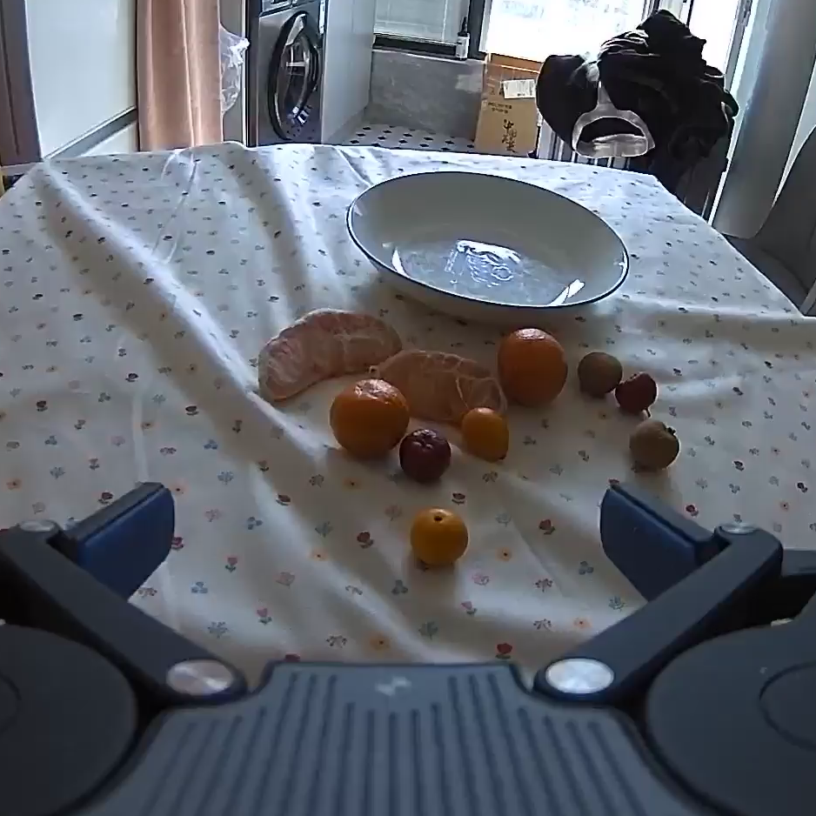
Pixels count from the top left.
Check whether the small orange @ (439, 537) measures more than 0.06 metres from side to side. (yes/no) No
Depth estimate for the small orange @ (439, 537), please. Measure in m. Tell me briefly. About 0.270 metres.
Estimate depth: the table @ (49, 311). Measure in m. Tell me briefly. Depth: 0.401 metres.
